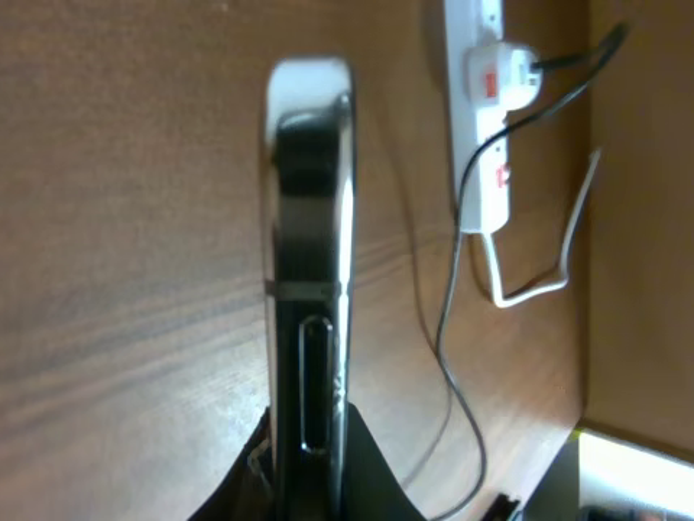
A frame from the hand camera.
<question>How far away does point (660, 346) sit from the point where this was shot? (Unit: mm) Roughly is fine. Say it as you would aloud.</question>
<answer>six hundred eighty millimetres</answer>
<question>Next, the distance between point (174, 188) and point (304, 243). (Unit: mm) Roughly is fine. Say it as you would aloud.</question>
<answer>one hundred seventy-nine millimetres</answer>
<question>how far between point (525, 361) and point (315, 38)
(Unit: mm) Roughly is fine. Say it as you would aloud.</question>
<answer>four hundred forty-five millimetres</answer>
